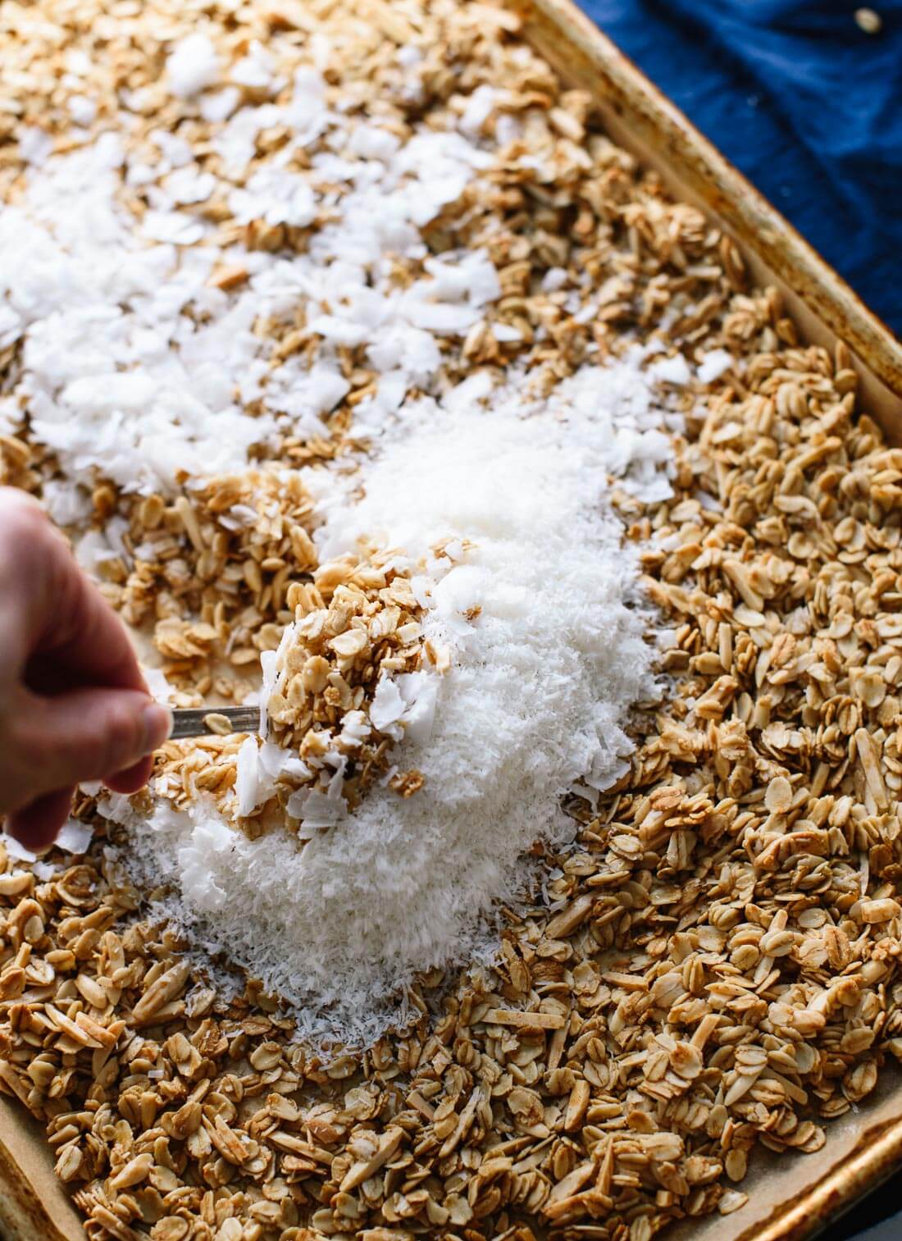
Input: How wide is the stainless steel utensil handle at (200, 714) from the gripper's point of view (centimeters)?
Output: 0.8 cm
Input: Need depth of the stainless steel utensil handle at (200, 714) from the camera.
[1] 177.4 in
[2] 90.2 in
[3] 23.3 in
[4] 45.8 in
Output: 3
